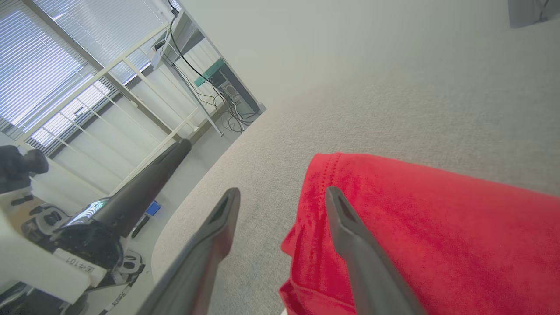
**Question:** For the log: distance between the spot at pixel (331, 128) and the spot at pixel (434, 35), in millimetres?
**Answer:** 443 millimeters

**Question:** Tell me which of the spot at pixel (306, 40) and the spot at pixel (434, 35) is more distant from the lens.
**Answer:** the spot at pixel (306, 40)

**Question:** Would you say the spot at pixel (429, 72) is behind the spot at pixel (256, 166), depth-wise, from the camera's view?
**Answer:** no

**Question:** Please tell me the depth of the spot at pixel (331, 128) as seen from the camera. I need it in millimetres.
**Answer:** 295 millimeters

